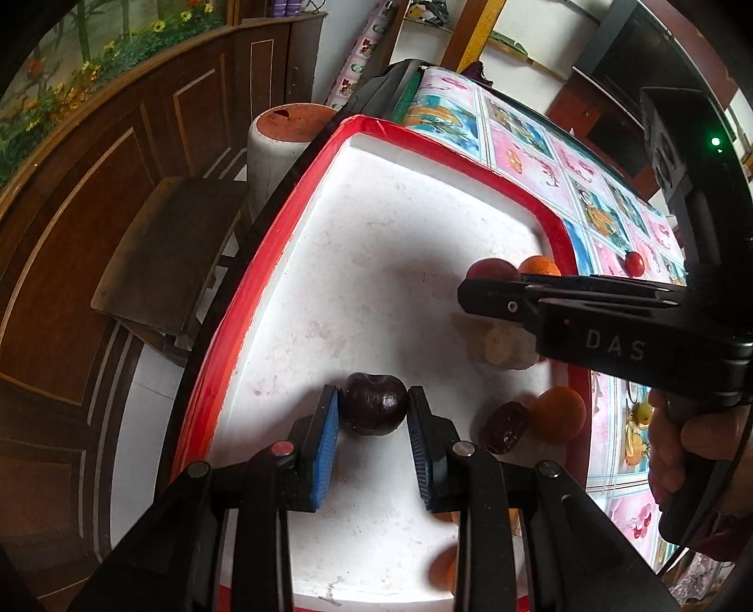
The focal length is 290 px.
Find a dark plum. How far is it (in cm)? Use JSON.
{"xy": [374, 404], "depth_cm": 10.9}
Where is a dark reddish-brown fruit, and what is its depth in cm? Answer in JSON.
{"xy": [505, 428], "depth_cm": 13.1}
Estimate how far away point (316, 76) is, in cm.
118.5
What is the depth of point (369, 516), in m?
0.111
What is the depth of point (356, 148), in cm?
20.1
